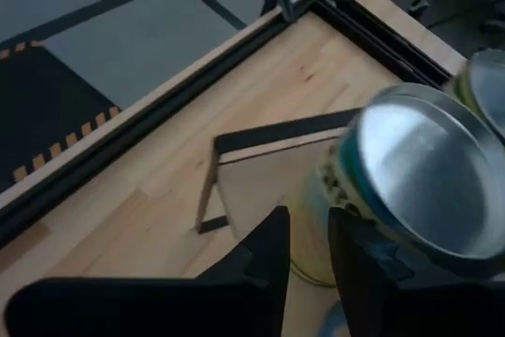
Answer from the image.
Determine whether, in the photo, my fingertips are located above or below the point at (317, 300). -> above
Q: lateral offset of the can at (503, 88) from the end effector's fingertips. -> right by 9.3 centimeters
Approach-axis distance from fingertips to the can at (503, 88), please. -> 5.2 centimeters
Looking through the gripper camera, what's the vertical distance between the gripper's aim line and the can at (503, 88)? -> up by 4.4 centimeters
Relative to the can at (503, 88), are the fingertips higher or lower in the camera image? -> lower
